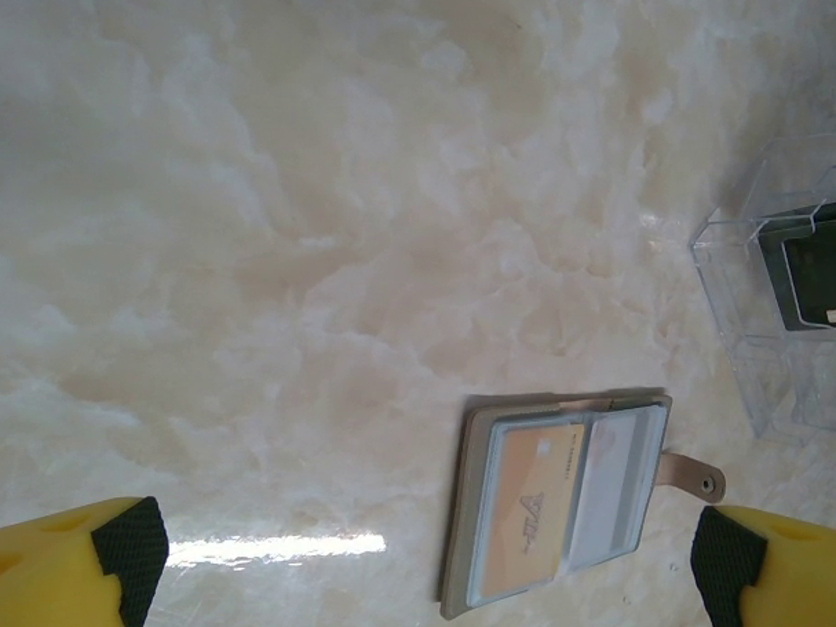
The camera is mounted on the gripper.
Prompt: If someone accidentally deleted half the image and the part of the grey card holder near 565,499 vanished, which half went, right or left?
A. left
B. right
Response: B

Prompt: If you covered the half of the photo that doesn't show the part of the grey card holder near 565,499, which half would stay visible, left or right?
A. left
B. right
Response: B

